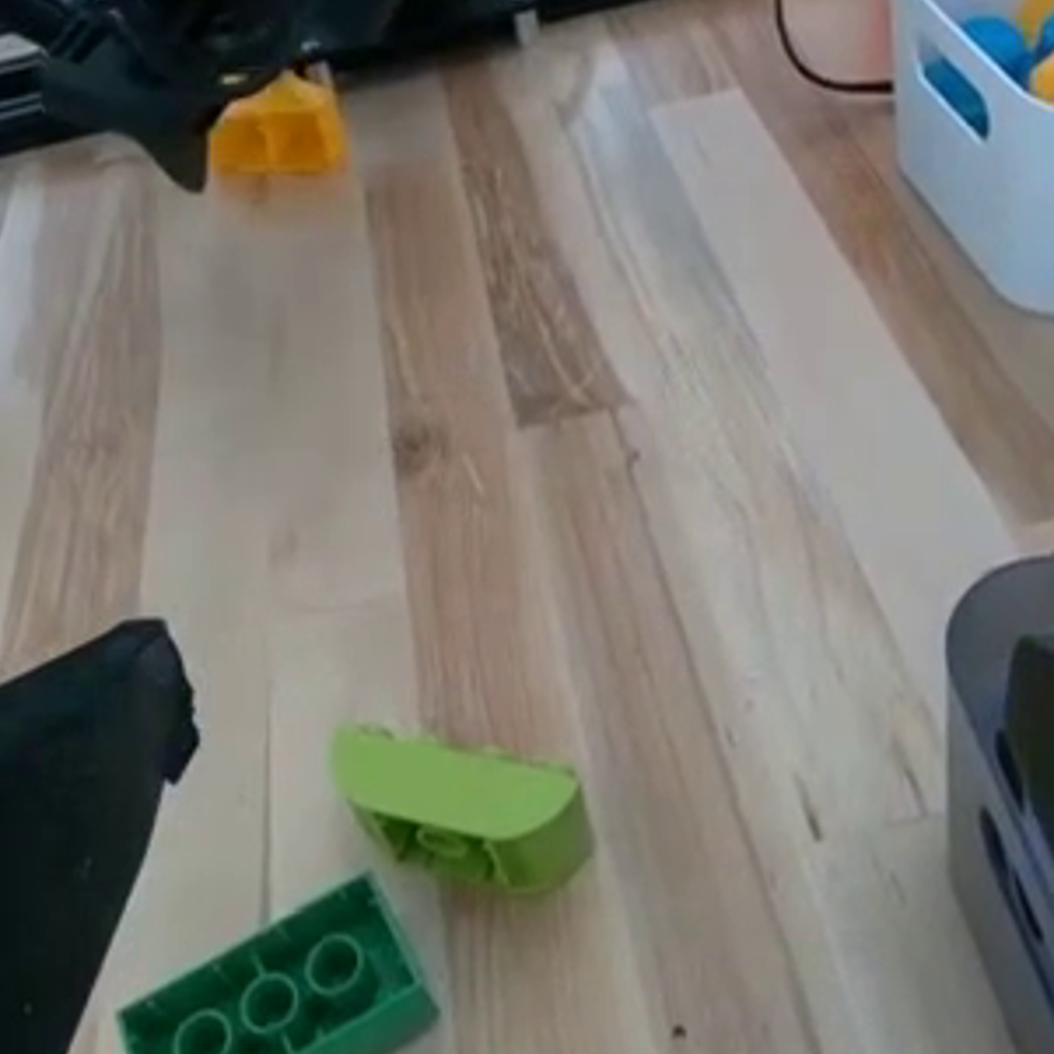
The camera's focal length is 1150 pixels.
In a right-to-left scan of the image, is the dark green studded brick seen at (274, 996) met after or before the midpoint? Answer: After
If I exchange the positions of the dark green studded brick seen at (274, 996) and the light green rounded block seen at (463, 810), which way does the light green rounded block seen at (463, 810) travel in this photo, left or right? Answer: Left
